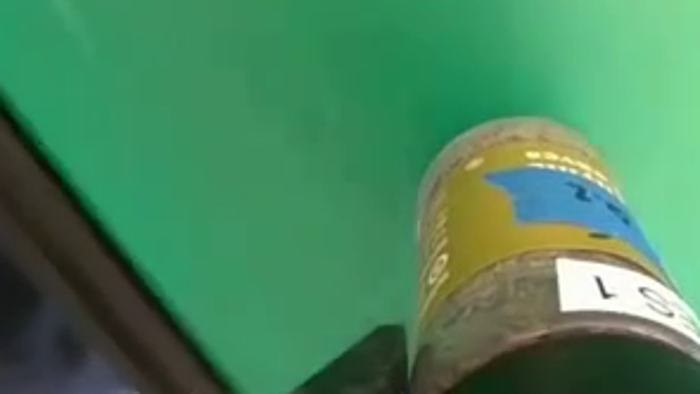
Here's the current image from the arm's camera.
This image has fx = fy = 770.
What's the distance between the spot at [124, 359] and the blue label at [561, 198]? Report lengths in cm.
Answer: My estimate is 13.5 cm.
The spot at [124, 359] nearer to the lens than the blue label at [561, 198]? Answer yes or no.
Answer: No
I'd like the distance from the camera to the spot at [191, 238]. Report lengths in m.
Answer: Depth: 0.198 m.
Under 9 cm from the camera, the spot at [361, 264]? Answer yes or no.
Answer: No
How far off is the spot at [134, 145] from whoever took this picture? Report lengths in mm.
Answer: Maybe 192 mm.
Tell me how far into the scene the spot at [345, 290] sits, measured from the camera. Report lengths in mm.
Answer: Approximately 196 mm.
